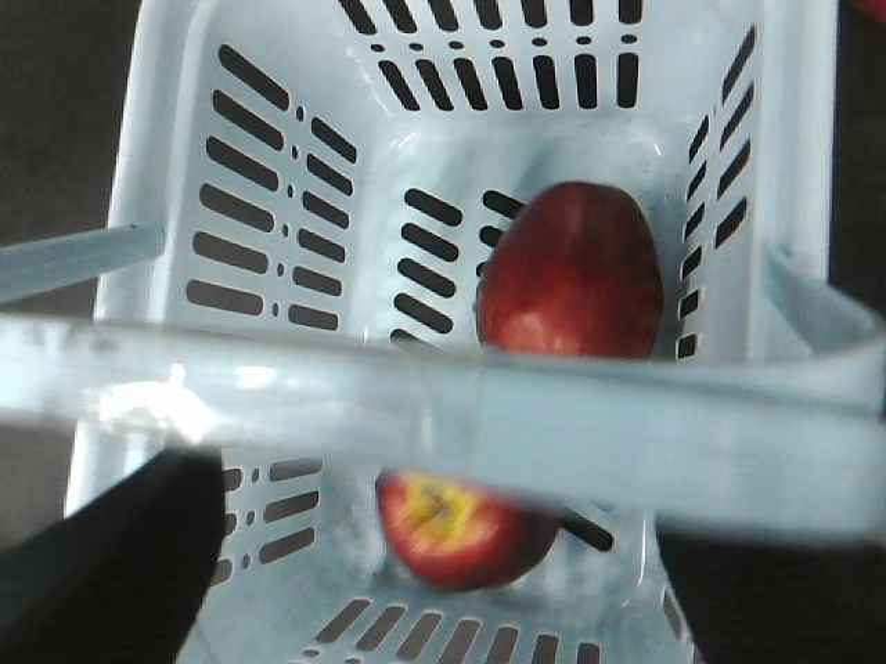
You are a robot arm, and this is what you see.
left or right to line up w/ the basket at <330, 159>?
left
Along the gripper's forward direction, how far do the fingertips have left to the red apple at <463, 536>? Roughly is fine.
~10 centimetres
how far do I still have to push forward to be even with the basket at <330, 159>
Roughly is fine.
~22 centimetres
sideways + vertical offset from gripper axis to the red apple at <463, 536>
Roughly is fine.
1 centimetre to the right / 9 centimetres down
